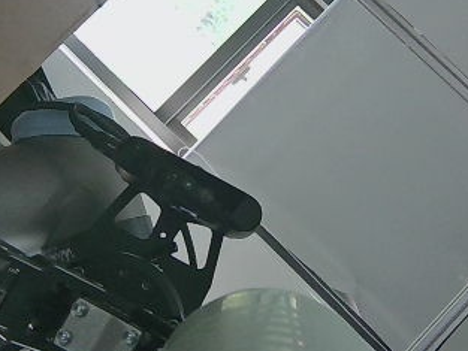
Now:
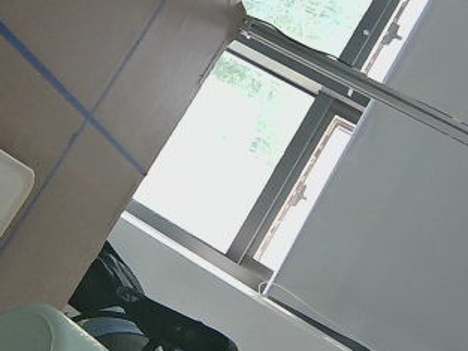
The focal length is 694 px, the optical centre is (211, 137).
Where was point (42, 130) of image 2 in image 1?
out of view
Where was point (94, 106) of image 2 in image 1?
out of view
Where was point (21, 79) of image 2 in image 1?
out of view
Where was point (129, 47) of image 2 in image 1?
out of view
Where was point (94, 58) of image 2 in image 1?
out of view
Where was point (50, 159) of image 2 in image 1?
out of view
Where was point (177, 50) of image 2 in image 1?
out of view
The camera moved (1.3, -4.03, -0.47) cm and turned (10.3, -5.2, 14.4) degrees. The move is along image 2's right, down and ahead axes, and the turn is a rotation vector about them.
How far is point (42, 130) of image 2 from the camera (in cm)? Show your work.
Match in image 1: out of view, so can't triangulate
Estimated depth ≈ 94.8 cm
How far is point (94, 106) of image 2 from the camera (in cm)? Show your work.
Match in image 1: out of view, so can't triangulate
Estimated depth ≈ 105.9 cm
